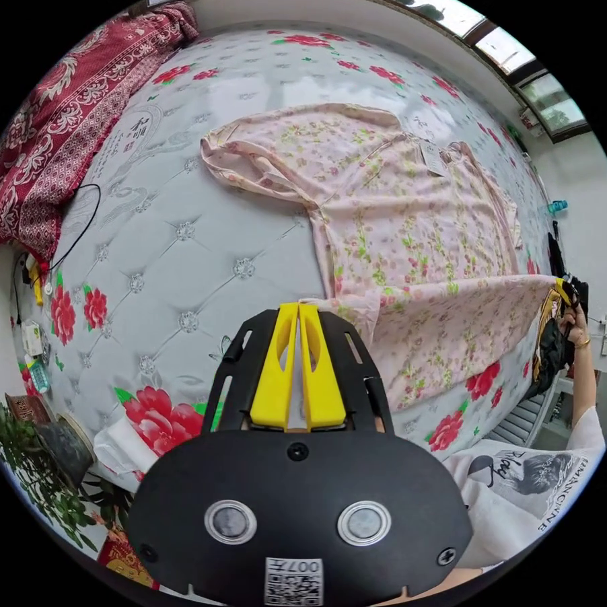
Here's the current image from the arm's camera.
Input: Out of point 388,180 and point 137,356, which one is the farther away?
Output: point 388,180
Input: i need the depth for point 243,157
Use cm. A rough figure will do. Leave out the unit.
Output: 25
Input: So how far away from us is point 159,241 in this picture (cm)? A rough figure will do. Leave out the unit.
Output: 24
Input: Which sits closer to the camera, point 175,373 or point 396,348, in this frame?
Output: point 175,373
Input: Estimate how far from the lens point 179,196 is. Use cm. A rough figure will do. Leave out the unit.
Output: 24
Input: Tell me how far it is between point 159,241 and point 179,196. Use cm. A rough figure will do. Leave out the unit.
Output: 8
